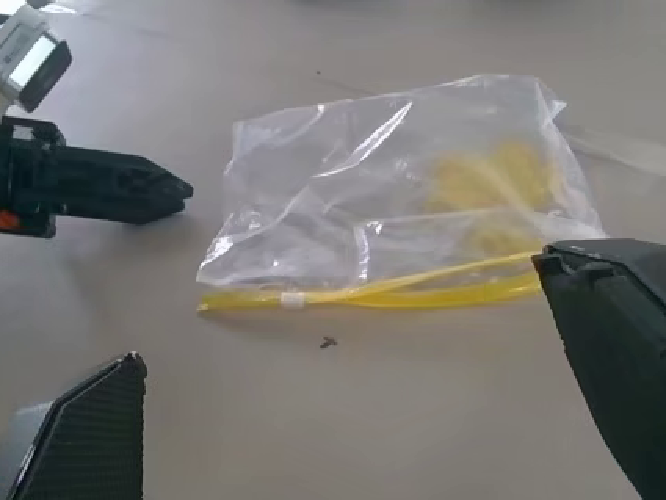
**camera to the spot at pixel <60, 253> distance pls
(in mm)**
323 mm or so.

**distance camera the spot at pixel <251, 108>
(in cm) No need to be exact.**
The depth is 45 cm.

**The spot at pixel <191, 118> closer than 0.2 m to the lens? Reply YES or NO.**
NO

